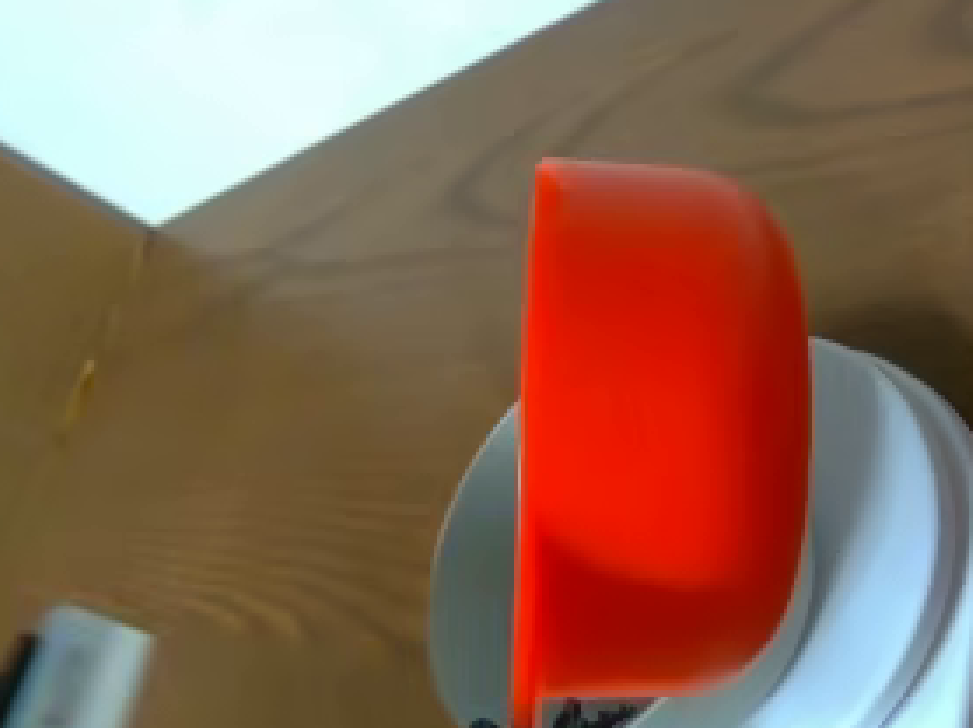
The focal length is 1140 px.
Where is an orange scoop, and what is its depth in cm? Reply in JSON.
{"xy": [666, 337], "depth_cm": 9.4}
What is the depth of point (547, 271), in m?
0.10
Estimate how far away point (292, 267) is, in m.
0.76
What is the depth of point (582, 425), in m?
0.09
